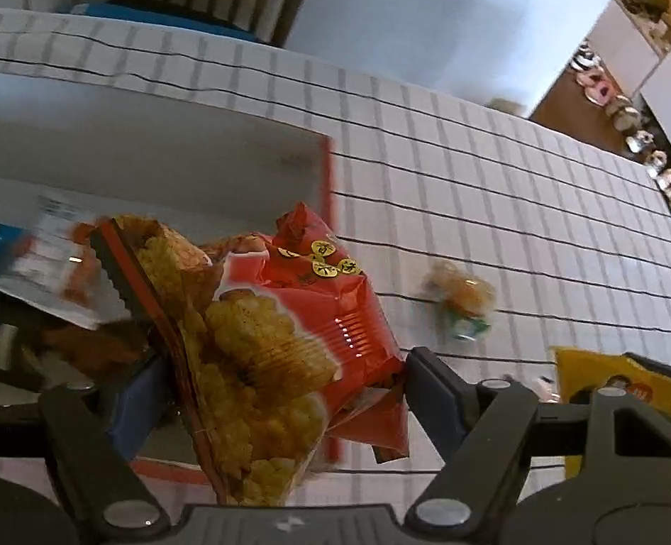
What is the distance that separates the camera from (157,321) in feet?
0.417

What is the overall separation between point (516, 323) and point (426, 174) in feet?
0.536

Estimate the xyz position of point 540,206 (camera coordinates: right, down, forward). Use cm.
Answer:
(22.0, -6.7, 53.6)

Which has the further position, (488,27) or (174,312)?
(488,27)

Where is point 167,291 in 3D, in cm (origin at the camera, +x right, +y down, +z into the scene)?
(-4.2, 0.5, 12.9)

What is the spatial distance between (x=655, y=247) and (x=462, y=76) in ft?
2.782

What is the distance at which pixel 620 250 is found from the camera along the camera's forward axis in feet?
1.816

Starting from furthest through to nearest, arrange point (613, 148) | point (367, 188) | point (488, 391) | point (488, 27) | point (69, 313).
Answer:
point (613, 148) → point (488, 27) → point (367, 188) → point (69, 313) → point (488, 391)

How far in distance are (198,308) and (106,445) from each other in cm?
5.4

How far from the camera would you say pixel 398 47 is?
1.195m

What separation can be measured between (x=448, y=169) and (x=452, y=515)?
0.477m

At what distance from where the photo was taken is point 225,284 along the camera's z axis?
0.420 ft

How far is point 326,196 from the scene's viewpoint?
0.304 meters

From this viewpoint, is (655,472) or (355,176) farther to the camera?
(355,176)

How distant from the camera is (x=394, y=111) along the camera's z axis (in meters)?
0.529

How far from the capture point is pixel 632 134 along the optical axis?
87.95 inches

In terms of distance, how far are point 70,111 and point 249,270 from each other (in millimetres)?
240

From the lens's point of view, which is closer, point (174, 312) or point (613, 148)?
point (174, 312)

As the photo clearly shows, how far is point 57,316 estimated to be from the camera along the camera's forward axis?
28.0 cm

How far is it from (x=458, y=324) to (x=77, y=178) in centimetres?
30.0

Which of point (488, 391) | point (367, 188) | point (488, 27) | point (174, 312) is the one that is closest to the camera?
point (488, 391)

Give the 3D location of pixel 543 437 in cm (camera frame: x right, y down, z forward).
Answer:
(3.9, 3.1, 9.1)

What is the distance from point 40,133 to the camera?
306 millimetres
